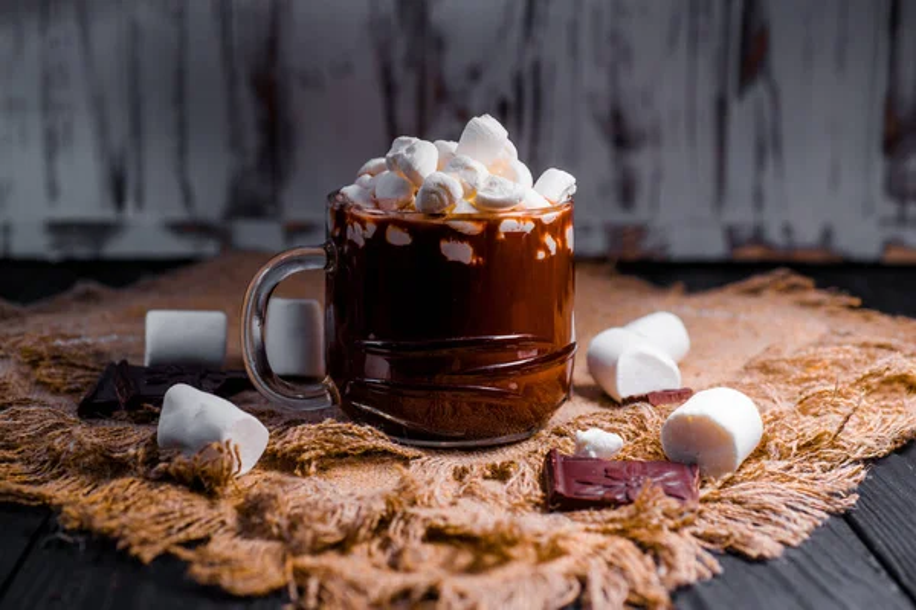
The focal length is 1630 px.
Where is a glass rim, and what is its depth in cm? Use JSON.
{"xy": [449, 217], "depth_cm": 48.5}
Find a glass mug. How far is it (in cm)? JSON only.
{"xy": [434, 322], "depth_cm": 49.2}
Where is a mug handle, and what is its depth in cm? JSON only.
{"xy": [257, 330], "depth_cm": 52.0}
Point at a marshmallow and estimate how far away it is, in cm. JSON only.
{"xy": [209, 426], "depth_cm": 48.3}
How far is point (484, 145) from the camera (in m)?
0.498
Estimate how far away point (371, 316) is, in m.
0.499
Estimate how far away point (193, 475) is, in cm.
47.5
